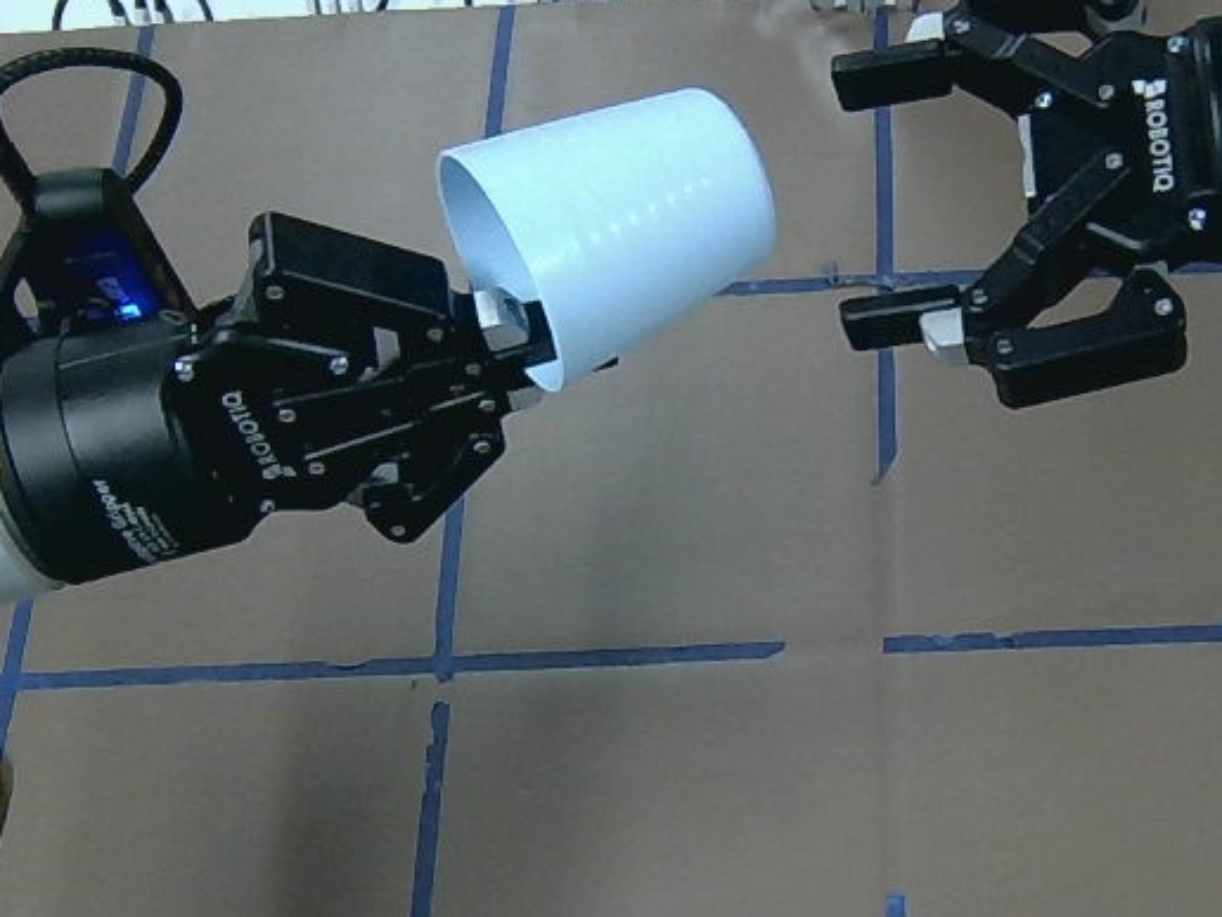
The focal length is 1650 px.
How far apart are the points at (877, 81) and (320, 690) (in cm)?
50.1
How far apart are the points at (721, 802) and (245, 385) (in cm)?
40.3
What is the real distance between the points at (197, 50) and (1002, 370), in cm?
82.6
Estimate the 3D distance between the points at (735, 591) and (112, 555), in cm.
42.8
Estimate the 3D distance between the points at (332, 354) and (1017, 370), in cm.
20.8
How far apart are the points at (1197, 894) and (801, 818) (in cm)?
20.2
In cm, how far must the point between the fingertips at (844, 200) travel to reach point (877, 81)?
4.5
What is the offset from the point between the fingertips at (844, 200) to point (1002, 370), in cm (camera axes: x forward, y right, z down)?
-3.9, 4.8, 6.2
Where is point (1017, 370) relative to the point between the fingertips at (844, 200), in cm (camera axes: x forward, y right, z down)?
-3.9, 5.2, 6.2
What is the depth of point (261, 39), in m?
1.091
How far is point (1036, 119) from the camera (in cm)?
51.8
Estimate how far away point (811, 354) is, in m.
0.962
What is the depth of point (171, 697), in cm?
89.6
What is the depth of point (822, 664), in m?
0.882
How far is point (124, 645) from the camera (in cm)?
90.9
